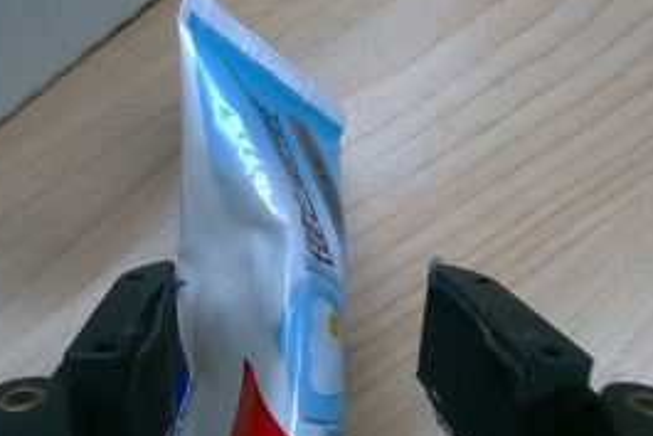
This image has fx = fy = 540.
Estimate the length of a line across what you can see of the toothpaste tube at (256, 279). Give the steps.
True span ≈ 2.9 cm
Edge pixels: (181, 275), (341, 284)
Span in pixels = √((341 - 181)² + (284 - 275)²) = 160 px
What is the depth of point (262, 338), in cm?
9.4
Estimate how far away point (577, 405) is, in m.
0.069
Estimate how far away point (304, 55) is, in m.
0.153
